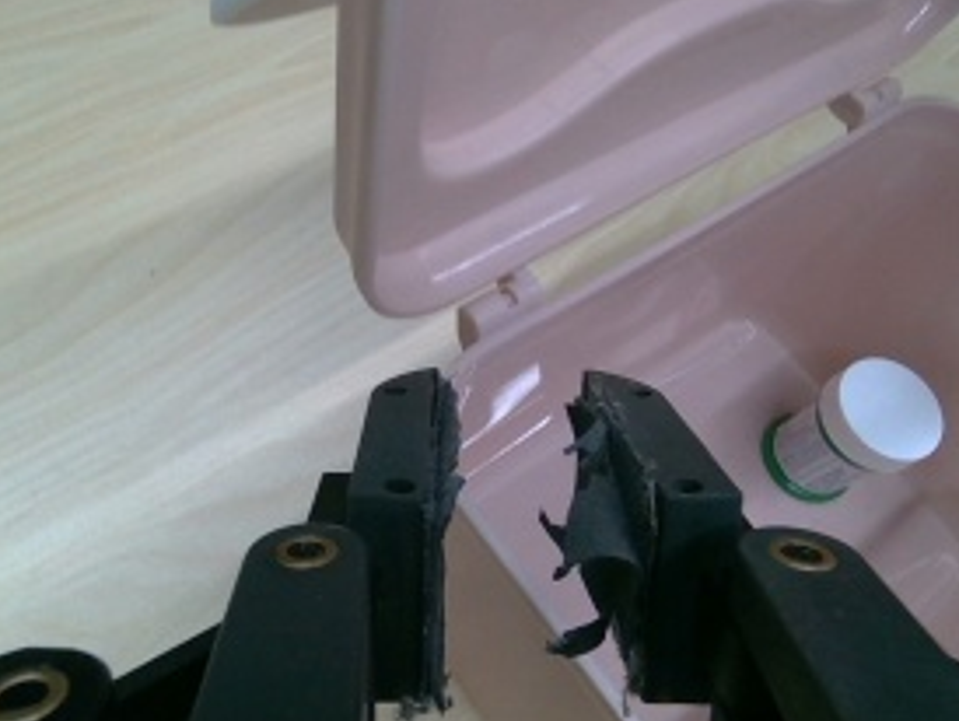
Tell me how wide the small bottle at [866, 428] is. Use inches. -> Roughly 1.4 inches.
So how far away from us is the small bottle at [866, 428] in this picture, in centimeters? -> Roughly 26.4 centimeters.
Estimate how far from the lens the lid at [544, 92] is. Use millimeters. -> Roughly 157 millimeters.
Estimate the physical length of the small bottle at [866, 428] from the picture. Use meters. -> Roughly 0.063 meters.
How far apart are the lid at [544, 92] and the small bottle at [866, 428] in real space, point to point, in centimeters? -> Roughly 18.1 centimeters.
